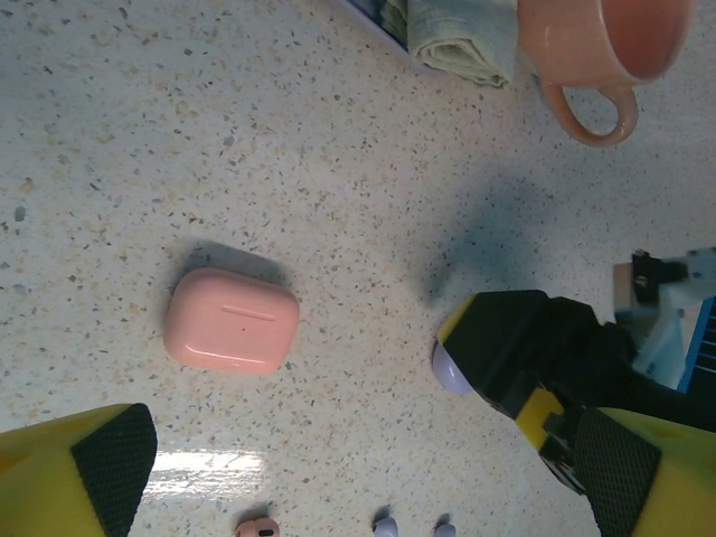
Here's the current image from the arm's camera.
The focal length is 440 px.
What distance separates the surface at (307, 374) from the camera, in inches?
9.5in
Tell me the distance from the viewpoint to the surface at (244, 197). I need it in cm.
20.7cm
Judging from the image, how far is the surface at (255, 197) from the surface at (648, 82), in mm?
233mm
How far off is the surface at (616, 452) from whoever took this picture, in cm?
7.8cm
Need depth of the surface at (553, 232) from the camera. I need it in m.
0.352m
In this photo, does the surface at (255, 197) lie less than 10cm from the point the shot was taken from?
No
